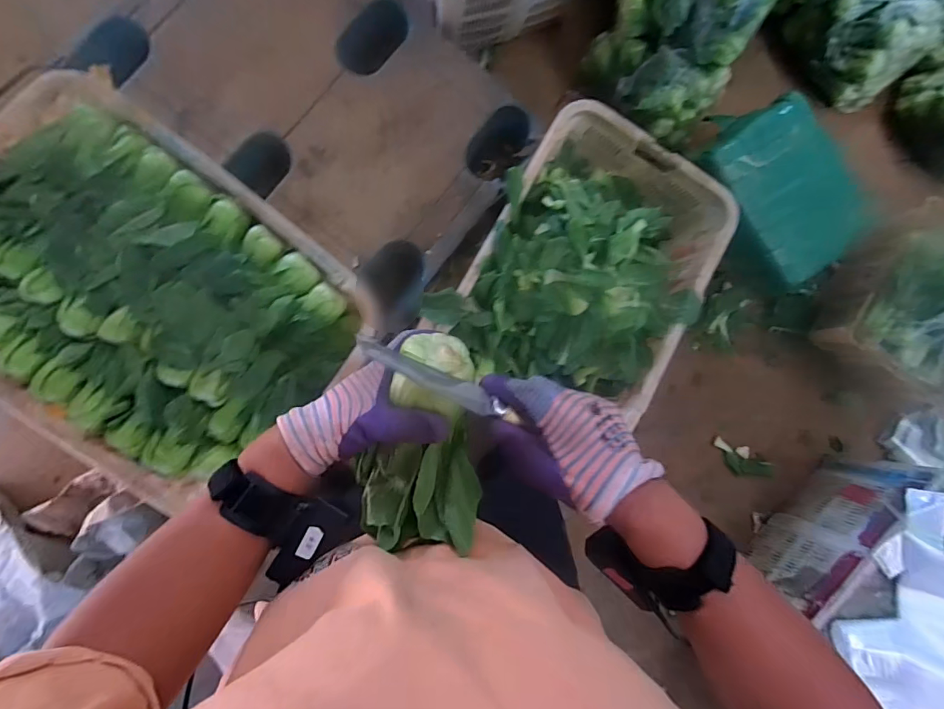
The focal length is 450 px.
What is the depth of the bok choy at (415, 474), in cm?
37.1
